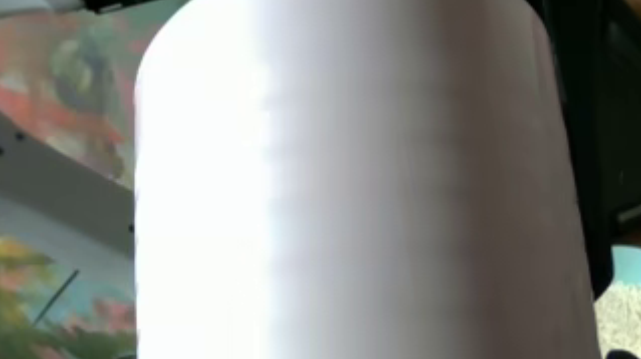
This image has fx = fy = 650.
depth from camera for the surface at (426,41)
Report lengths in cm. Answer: 8.1 cm or so.
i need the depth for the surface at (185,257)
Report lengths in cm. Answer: That's 8.1 cm.
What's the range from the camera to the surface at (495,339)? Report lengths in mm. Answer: It's roughly 72 mm from the lens.
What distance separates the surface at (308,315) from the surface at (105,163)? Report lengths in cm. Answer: It comes to 114.7 cm.
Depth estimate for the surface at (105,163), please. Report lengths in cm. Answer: 115.9 cm from the camera.
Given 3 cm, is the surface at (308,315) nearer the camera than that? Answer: no
